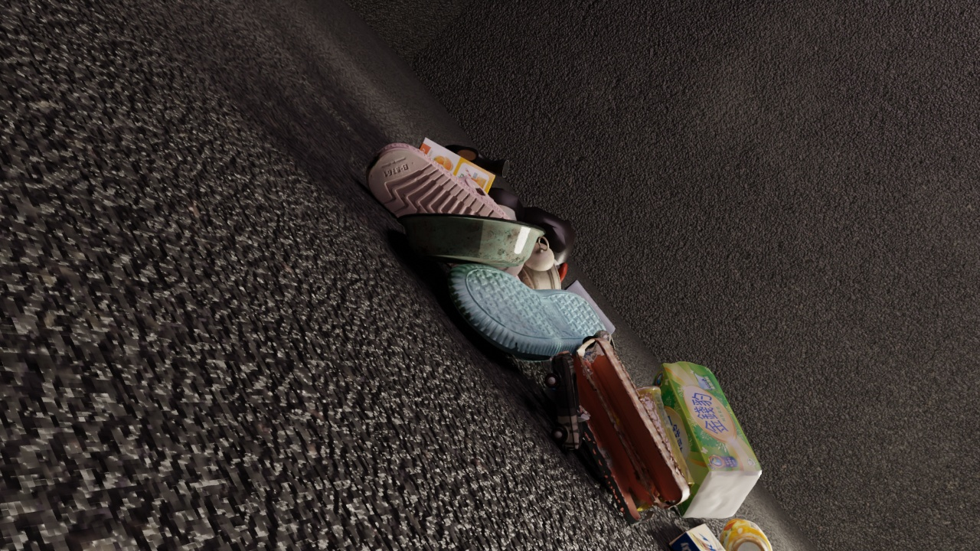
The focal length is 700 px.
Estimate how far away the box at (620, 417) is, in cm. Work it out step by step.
Endpoints: (561, 353), (653, 508)
True size ≈ 18.1 cm
Apparent size = sqrt((653 - 561)^2 + (508 - 353)^2) = 180 px
Depth = focal length * true size / apparent size = 700 * 18.1 / 180 = 70.4 cm
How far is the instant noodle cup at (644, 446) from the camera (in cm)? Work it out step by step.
Endpoints: (628, 380), (678, 503)
True size ≈ 14.3 cm
Apparent size = sqrt((678 - 628)^2 + (503 - 380)^2) = 133 px
Depth = focal length * true size / apparent size = 700 * 14.3 / 133 = 75.3 cm
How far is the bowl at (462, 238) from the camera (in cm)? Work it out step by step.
Endpoints: (398, 218), (542, 236)
True size ≈ 15.3 cm
Apparent size = sqrt((542 - 398)^2 + (236 - 218)^2) = 145 px
Depth = focal length * true size / apparent size = 700 * 15.3 / 145 = 73.9 cm
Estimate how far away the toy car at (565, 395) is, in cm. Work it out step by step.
Endpoints: (558, 353), (573, 450)
True size ≈ 9.6 cm
Apparent size = sqrt((573 - 558)^2 + (450 - 353)^2) = 98 px
Depth = focal length * true size / apparent size = 700 * 9.6 / 98 = 68.6 cm
